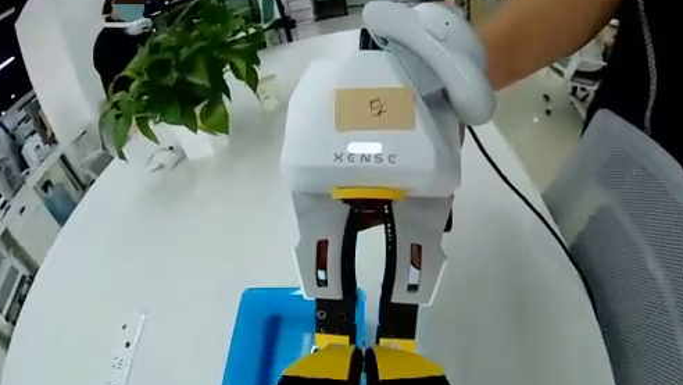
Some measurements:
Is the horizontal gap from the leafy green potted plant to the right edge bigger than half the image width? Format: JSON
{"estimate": "yes"}
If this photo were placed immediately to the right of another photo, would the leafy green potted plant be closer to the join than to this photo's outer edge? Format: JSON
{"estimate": "yes"}
